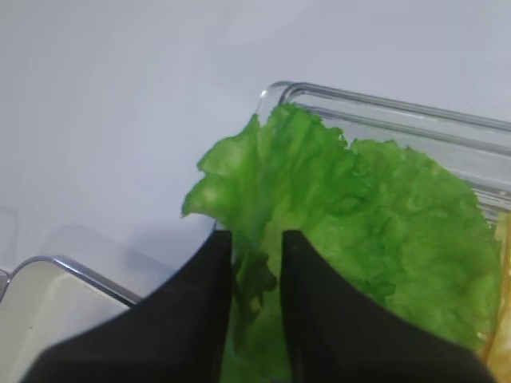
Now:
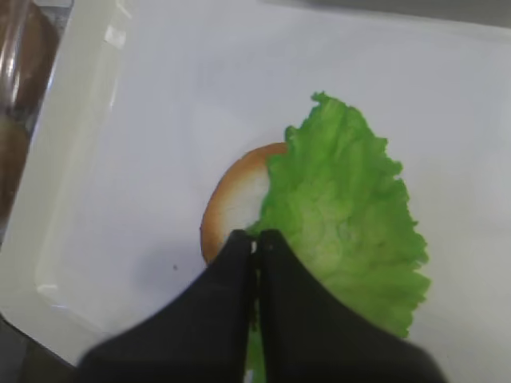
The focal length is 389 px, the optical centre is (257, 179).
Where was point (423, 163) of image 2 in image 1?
out of view
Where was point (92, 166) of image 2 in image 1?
out of view
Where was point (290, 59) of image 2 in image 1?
out of view
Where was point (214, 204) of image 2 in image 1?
out of view
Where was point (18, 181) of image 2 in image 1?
out of view
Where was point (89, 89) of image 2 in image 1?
out of view
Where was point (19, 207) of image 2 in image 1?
out of view
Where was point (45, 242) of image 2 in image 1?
out of view
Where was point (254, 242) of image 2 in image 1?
on the gripper
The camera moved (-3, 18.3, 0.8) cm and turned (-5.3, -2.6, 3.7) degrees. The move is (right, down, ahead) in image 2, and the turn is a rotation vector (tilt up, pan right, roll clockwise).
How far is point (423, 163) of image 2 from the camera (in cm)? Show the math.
In image 1: out of view, so can't triangulate
Depth ≈ 19.2 cm
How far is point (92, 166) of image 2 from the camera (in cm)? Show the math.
In image 1: out of view, so can't triangulate
Depth ≈ 26.9 cm
